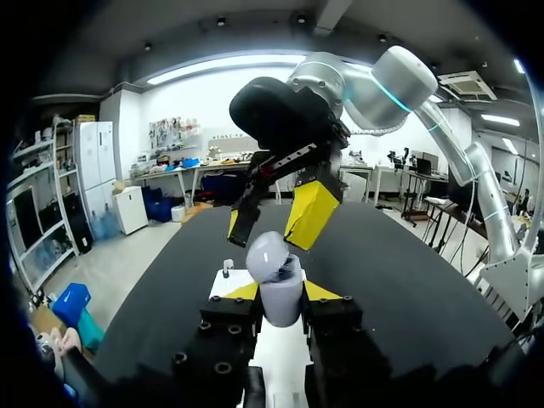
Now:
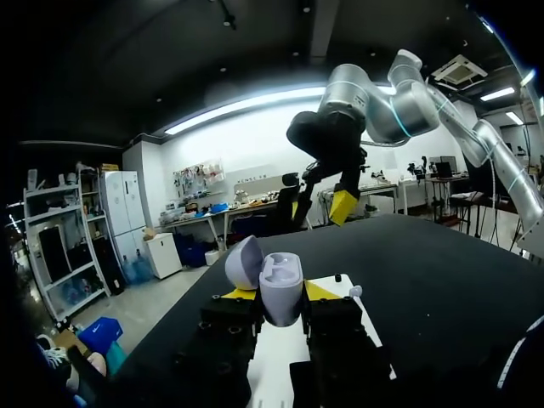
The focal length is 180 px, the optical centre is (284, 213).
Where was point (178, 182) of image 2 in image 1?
[153, 133]
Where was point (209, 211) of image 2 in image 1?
[180, 165]
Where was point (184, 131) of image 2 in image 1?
[168, 81]
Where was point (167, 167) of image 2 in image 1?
[145, 116]
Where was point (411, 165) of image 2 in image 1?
[392, 153]
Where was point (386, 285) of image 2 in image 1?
[340, 288]
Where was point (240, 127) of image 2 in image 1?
[225, 83]
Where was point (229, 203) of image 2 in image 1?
[201, 159]
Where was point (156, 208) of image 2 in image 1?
[128, 159]
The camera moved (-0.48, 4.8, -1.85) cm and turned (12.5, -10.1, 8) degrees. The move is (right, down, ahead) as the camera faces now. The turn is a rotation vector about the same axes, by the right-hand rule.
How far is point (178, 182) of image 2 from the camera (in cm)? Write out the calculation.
In image 1: (153, 133)
Lens distortion: too large to triangulate
Estimated depth ≈ 318.9 cm
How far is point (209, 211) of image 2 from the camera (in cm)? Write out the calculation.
In image 1: (180, 165)
Lens distortion: too large to triangulate
Estimated depth ≈ 294.6 cm
